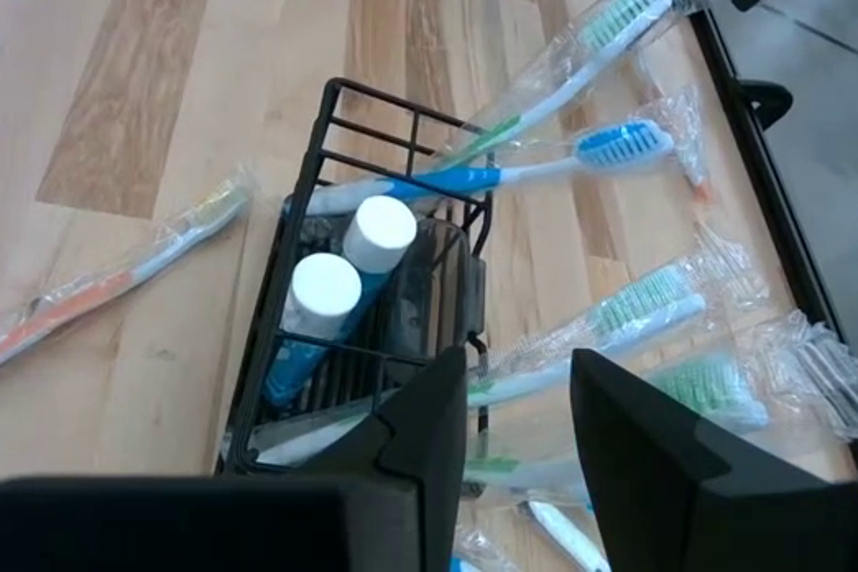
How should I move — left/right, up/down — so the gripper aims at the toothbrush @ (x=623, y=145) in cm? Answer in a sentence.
The planar move that aligns the end effector with the toothbrush @ (x=623, y=145) is 4.0 centimeters to the right and 3.5 centimeters up.
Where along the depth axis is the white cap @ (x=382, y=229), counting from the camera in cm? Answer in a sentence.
The depth of the white cap @ (x=382, y=229) is 18.8 centimeters.
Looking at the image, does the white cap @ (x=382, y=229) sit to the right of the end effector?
nope
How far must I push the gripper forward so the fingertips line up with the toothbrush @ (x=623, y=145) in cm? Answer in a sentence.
The approach-axis offset between the TCP and the toothbrush @ (x=623, y=145) is 8.4 centimeters.
